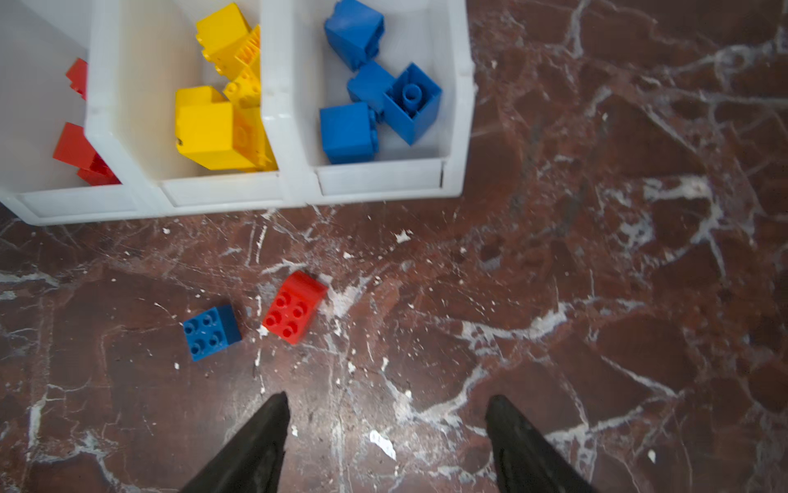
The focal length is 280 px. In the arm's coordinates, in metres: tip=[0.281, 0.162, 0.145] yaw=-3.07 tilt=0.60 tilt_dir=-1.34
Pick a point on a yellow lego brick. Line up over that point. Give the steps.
Yellow lego brick: pixel (223, 29)
Where the gripper would land: (400, 334)
Gap right in the image ≈ -0.142 m
Gap up in the image ≈ 0.239 m
Image right, in the arm's axes = (cos(yaw), sin(yaw)) = (cos(-3.07), sin(-3.07)) = (-0.997, -0.072)
Image up, in the arm's axes = (-sin(yaw), cos(yaw)) = (0.072, -0.997)
Move = gap right × image right + gap up × image up = -0.142 × (-0.997, -0.072) + 0.239 × (0.072, -0.997) = (0.159, -0.228) m
New position = tip + move = (0.281, 0.162) + (0.159, -0.228) = (0.440, -0.066) m
Length of the move = √(0.159² + (-0.228)²) = 0.278 m
Already lined up (within 0.02 m)? 0.278 ≥ 0.02, so no
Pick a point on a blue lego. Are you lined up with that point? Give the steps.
Blue lego: pixel (211, 332)
Where the gripper would land: (400, 334)
Gap right in the image ≈ -0.151 m
Gap up in the image ≈ 0.004 m
Image right, in the arm's axes = (cos(yaw), sin(yaw)) = (cos(-3.07), sin(-3.07)) = (-0.997, -0.072)
Image up, in the arm's axes = (-sin(yaw), cos(yaw)) = (0.072, -0.997)
Move = gap right × image right + gap up × image up = -0.151 × (-0.997, -0.072) + 0.004 × (0.072, -0.997) = (0.151, 0.007) m
New position = tip + move = (0.281, 0.162) + (0.151, 0.007) = (0.432, 0.169) m
Length of the move = √(0.151² + 0.007²) = 0.151 m
Lined up (within 0.02 m)? 0.151 ≥ 0.02, so no
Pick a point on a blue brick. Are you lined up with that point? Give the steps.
Blue brick: pixel (349, 132)
Where the gripper would land: (400, 334)
Gap right in the image ≈ -0.035 m
Gap up in the image ≈ 0.148 m
Image right, in the arm's axes = (cos(yaw), sin(yaw)) = (cos(-3.07), sin(-3.07)) = (-0.997, -0.072)
Image up, in the arm's axes = (-sin(yaw), cos(yaw)) = (0.072, -0.997)
Move = gap right × image right + gap up × image up = -0.035 × (-0.997, -0.072) + 0.148 × (0.072, -0.997) = (0.046, -0.145) m
New position = tip + move = (0.281, 0.162) + (0.046, -0.145) = (0.327, 0.017) m
Length of the move = √(0.046² + (-0.145)²) = 0.152 m
Lined up (within 0.02 m)? 0.152 ≥ 0.02, so no
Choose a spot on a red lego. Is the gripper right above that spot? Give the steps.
Red lego: pixel (299, 296)
Where the gripper would land: (400, 334)
Gap right in the image ≈ -0.078 m
Gap up in the image ≈ 0.030 m
Image right, in the arm's axes = (cos(yaw), sin(yaw)) = (cos(-3.07), sin(-3.07)) = (-0.997, -0.072)
Image up, in the arm's axes = (-sin(yaw), cos(yaw)) = (0.072, -0.997)
Move = gap right × image right + gap up × image up = -0.078 × (-0.997, -0.072) + 0.030 × (0.072, -0.997) = (0.080, -0.024) m
New position = tip + move = (0.281, 0.162) + (0.080, -0.024) = (0.361, 0.138) m
Length of the move = √(0.080² + (-0.024)²) = 0.084 m
Lined up (within 0.02 m)? 0.084 ≥ 0.02, so no
